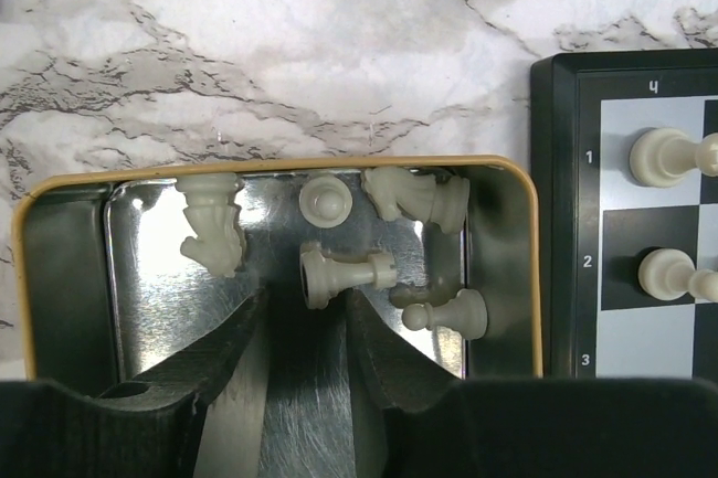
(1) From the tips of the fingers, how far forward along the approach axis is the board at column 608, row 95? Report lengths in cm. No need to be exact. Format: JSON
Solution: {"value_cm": 4}
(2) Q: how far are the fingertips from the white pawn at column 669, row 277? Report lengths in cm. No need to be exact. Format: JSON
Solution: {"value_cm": 11}
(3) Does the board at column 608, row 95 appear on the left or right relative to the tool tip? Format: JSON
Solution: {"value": "right"}
